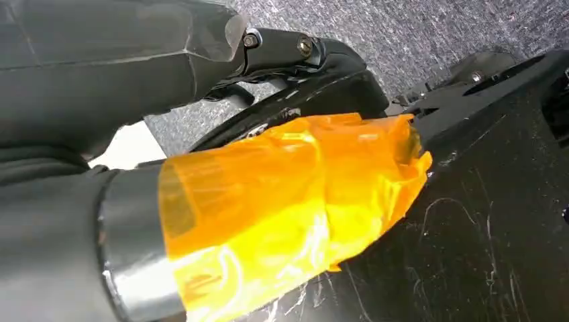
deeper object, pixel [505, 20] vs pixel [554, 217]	Pixel [505, 20].
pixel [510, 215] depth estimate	0.043 metres.
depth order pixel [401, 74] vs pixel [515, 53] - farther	Pixel [401, 74].
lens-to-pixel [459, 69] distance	0.137 metres.
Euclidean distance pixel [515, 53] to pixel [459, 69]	0.022 metres.
